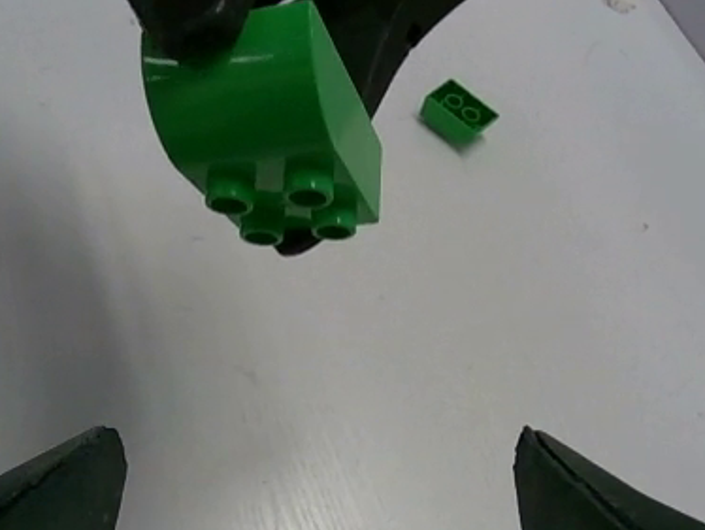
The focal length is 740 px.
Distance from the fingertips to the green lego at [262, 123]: 0.063 m.
